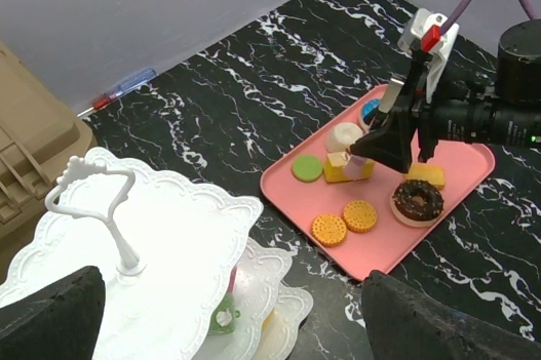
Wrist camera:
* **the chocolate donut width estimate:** 64 millimeters
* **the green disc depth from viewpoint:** 649 millimeters
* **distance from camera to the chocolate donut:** 608 millimeters
